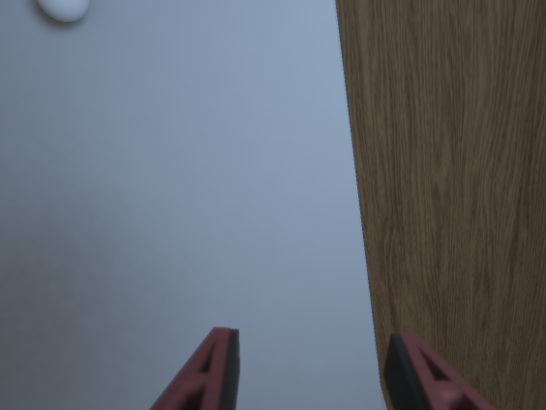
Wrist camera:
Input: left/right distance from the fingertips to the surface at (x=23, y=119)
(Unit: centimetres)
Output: 26.6 left
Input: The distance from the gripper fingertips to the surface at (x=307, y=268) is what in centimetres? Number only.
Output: 38.9
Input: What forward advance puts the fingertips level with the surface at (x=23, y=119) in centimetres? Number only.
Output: 32.4
